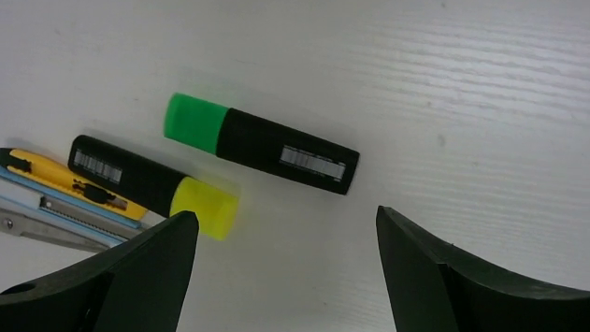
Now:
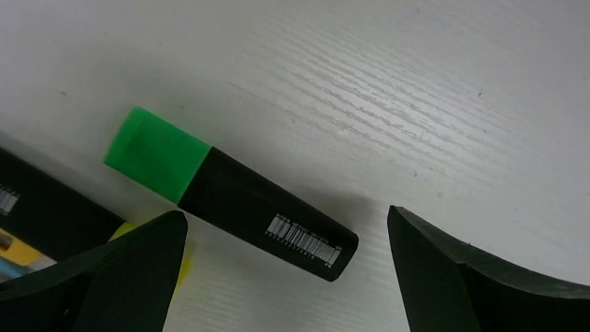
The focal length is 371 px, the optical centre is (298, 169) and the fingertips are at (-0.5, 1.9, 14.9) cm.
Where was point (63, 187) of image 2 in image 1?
[145, 160]
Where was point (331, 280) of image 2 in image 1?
[343, 193]
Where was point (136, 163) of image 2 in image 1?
[183, 131]
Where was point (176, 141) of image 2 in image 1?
[204, 110]
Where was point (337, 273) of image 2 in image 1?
[346, 186]
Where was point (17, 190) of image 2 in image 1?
[120, 166]
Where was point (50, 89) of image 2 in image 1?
[128, 98]
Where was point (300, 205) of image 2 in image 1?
[304, 136]
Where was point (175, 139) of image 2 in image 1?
[203, 109]
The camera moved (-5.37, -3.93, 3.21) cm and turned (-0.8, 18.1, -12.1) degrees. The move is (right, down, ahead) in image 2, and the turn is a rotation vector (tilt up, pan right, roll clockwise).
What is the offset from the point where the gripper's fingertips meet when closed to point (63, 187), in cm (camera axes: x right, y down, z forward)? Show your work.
In image 1: (145, 160)
Lens distortion: small
Without the rotation = (145, 160) rotated by (0.8, -18.1, 12.1) degrees = (-11, 99)
Shift in y = 99 - 187 = -88 px
Pixels from centre = 99 - 169 = -70 px
Depth = (focal length * move down - pixels from centre * move ahead) / shift = (371 * (-3.93) - (-70) * 3.21) / (-88) = (-1458.03 - (-224.7)) / (-88) = -1233.33 / (-88) = 14.0 cm
Right of the camera ~ -9.0 cm
Down from the camera ~ 0.7 cm
From the fingertips = (right, down, depth) - fingertips = (-9.0, 0.7, 14.0) - (-0.5, 1.9, 14.9) = (-8.5, -1.2, -0.9) cm
Is that point where the fingertips would close? no
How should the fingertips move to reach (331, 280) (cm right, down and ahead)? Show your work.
In image 1: (343, 193)
Lens distortion: small
Without the rotation = (343, 193) rotated by (0.8, -18.1, 12.1) degrees = (220, 185)
Shift in x = 220 - 331 = -111 px
Pixels from centre = 220 - 298 = -78 px
Depth = (focal length * move right - pixels from centre * move ahead) / shift = (371 * (-5.37) - (-78) * 3.21) / (-111) = (-1992.27 - (-250.38)) / (-111) = -1741.89 / (-111) = 15.7 cm
Right of the camera = (x - centre x) * depth / focal length = (331 - 298) * 15.7 / 371 = 1.4 cm
Down from the camera = (y - centre y) * depth / focal length = (280 - 169) * 15.7 / 371 = 4.7 cm
From the fingertips = (right, down, depth) - fingertips = (1.4, 4.7, 15.7) - (-0.5, 1.9, 14.9) = (1.9, 2.8, 0.8) cm
Is that point where the fingertips would close? no
